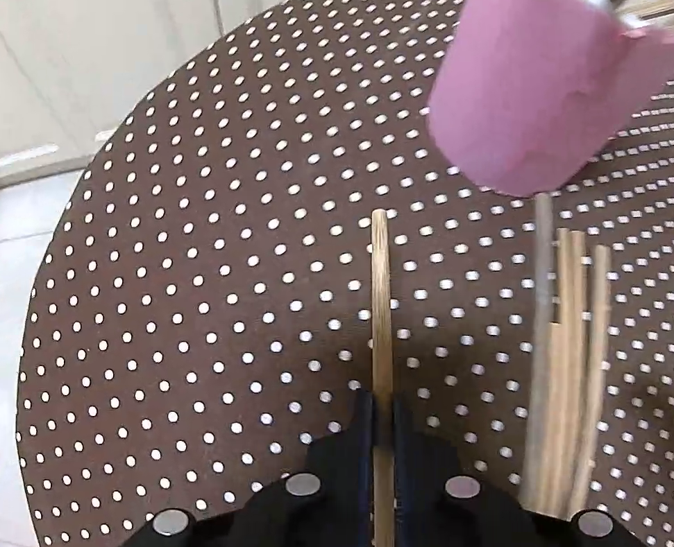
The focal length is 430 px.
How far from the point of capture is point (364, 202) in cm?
17.6

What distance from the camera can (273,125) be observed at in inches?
7.40

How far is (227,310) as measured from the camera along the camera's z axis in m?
0.161

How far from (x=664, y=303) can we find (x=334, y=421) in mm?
170

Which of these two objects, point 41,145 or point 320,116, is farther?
point 41,145

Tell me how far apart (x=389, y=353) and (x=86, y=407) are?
0.409ft

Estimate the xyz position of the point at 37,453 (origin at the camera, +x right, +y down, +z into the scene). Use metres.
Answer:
(-0.133, 0.074, 0.140)

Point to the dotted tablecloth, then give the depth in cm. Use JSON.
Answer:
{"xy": [173, 285], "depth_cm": 16.4}

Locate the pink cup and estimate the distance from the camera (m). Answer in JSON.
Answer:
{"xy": [541, 84], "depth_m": 0.120}

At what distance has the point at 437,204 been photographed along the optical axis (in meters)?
0.178

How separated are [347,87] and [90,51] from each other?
0.663 meters

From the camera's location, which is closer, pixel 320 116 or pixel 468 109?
pixel 468 109

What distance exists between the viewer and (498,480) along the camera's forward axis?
0.143 m

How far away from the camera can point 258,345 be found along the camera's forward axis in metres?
0.158

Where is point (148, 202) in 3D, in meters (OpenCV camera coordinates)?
(-0.083, -0.032, 0.174)

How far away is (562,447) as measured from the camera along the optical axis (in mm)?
146

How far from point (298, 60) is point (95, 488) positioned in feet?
0.715

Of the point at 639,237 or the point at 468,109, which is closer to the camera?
the point at 468,109

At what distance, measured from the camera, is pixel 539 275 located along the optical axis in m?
0.168
